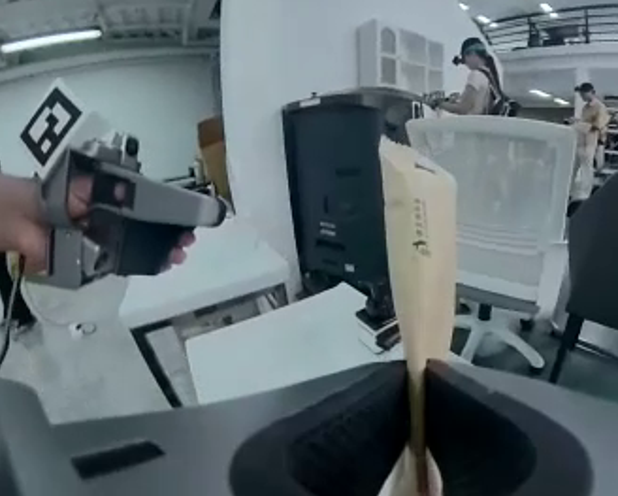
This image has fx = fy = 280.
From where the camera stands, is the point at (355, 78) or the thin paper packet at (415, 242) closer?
thin paper packet at (415, 242)
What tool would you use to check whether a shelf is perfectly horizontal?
A spirit level
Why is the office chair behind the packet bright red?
It isn't red; it's white or pale grey.
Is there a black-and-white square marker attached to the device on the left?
Yes, a square marker with a blocky pattern is mounted on top of it.
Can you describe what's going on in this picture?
A dark gripper in the foreground holds a slim tan paper packet upright over a white work area. On the left, a hand holds another gripper device with a black-and-white square marker on it. A black monitor, a pale office chair and two people in caps can be seen further back.
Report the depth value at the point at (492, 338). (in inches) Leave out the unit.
36.7
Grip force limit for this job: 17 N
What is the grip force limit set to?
17 N
